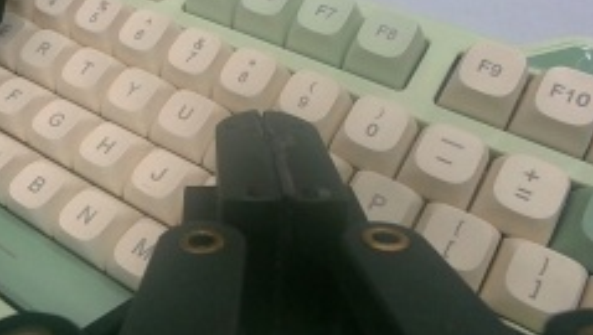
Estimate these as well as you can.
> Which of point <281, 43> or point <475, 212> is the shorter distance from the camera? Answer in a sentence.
In the depth comparison of point <281, 43> and point <475, 212>, the closer one is point <475, 212>.
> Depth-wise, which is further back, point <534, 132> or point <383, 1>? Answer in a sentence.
Seen from the camera, of point <534, 132> and point <383, 1> the further one is point <383, 1>.
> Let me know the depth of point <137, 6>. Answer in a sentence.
Point <137, 6> sits 17.3 centimeters from the camera.
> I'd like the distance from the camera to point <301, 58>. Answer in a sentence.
From the viewpoint of this photo, point <301, 58> is 15.9 centimeters away.
